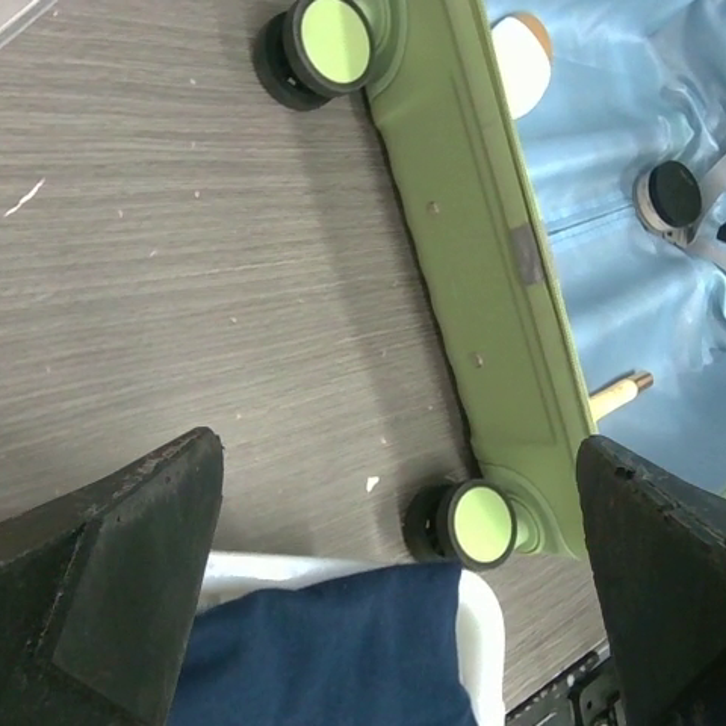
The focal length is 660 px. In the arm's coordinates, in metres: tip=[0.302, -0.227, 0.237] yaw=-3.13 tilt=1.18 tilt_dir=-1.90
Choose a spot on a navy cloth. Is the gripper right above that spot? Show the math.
Navy cloth: at (330, 654)
Going straight down, the gripper lands at: (119, 467)
Offset right in the picture ≈ 0.046 m
Offset up in the picture ≈ -0.070 m
Picture right, in the arm's axes = (cos(yaw), sin(yaw)) = (cos(-3.13), sin(-3.13)) = (-1.000, -0.012)
Picture up, in the arm's axes = (-sin(yaw), cos(yaw)) = (0.012, -1.000)
Move = offset right × picture right + offset up × picture up = 0.046 × (-1.000, -0.012) + (-0.070) × (0.012, -1.000) = (-0.047, 0.069) m
Goal = tip + move = (0.302, -0.227) + (-0.047, 0.069) = (0.255, -0.158) m
Distance to move = √((-0.047)² + 0.069²) = 0.083 m
Lined up (within 0.02 m)? 0.083 ≥ 0.02, so no
